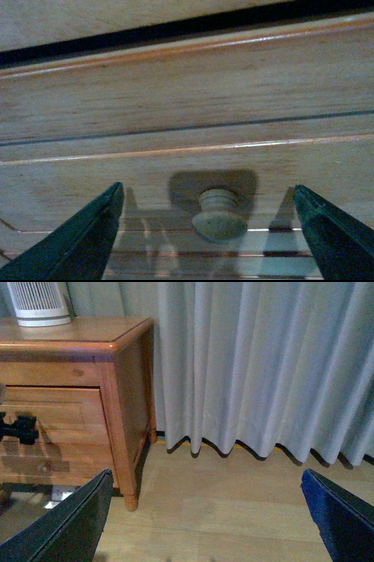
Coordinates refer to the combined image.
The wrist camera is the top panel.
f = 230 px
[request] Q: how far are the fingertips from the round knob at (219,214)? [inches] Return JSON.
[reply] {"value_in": 0.4}
